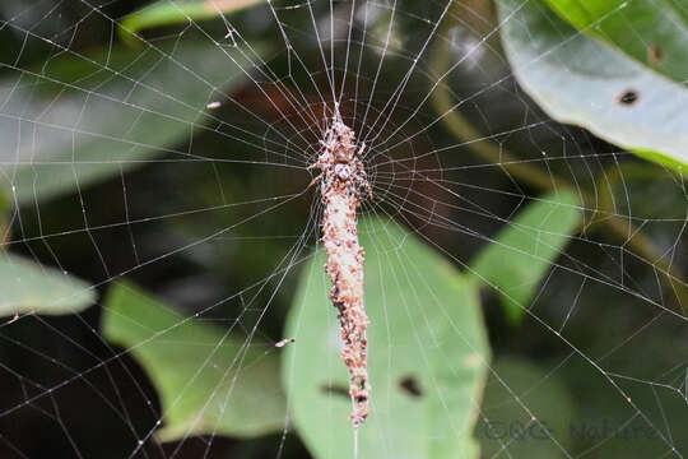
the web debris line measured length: 3.6 cm
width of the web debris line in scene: 0.4 cm
